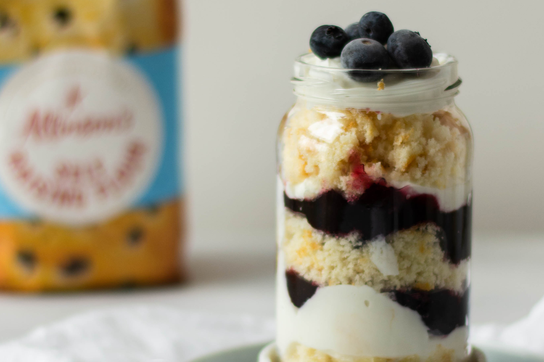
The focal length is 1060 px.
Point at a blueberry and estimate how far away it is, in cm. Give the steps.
Location: (365, 59)
Endpoints: (341, 52), (387, 65)
Apparent size = sqrt((387 - 341)^2 + (65 - 52)^2) = 48 px
Actual size: about 1.6 cm
Depth = focal length * actual size / apparent size = 1060 * 1.6 / 48 = 35.3 cm
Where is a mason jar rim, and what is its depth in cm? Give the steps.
Location: (388, 71)
Endpoints: (295, 62), (456, 65)
Apparent size = sqrt((456 - 295)^2 + (65 - 62)^2) = 161 px
Actual size: about 5.7 cm
Depth = focal length * actual size / apparent size = 1060 * 5.7 / 161 = 37.5 cm
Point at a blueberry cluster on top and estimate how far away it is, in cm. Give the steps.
Location: (371, 46)
Endpoints: (309, 40), (431, 52)
Apparent size = sqrt((431 - 309)^2 + (52 - 40)^2) = 123 px
Actual size: about 4.2 cm
Depth = focal length * actual size / apparent size = 1060 * 4.2 / 123 = 36.2 cm
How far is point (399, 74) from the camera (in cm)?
36.3
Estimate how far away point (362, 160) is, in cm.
36.4
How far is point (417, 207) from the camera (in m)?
0.367
